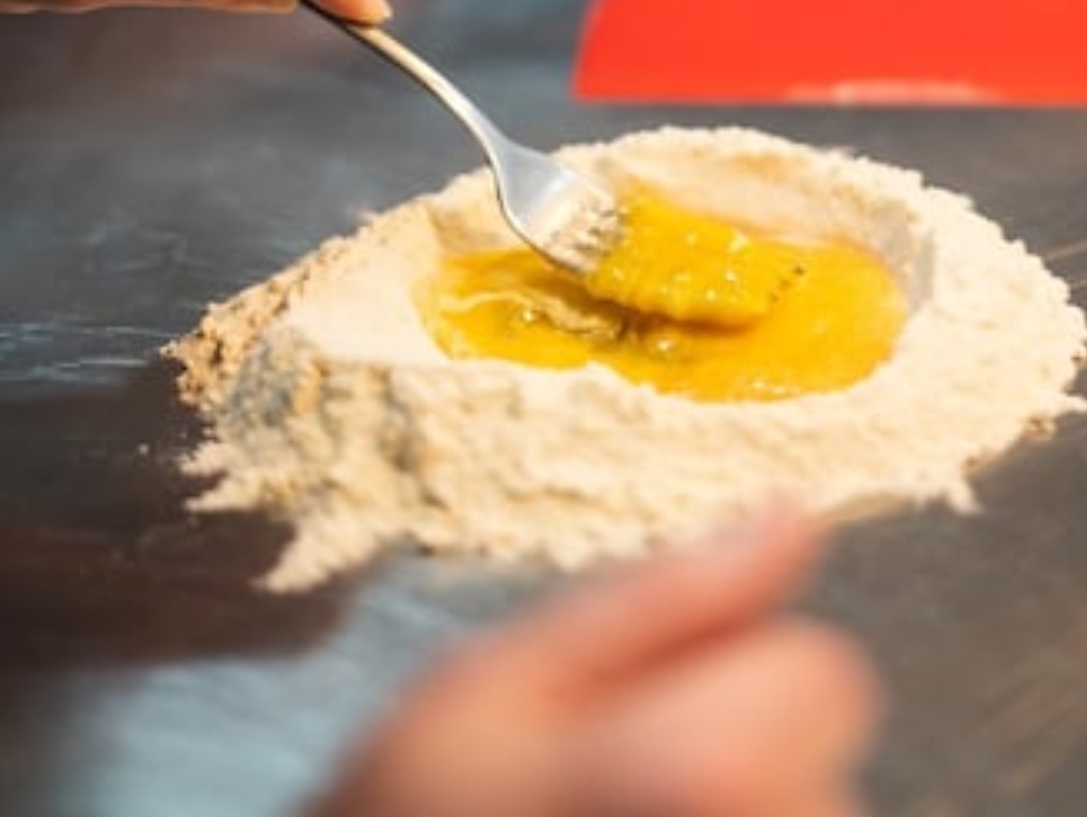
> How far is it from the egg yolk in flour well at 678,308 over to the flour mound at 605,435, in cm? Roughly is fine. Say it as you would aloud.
Four centimetres
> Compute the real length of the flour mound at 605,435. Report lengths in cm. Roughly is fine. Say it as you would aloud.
Eighteen centimetres
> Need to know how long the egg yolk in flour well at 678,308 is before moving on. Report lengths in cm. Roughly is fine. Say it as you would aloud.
Ten centimetres
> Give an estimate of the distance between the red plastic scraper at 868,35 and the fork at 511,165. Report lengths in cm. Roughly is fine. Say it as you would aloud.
Sixteen centimetres
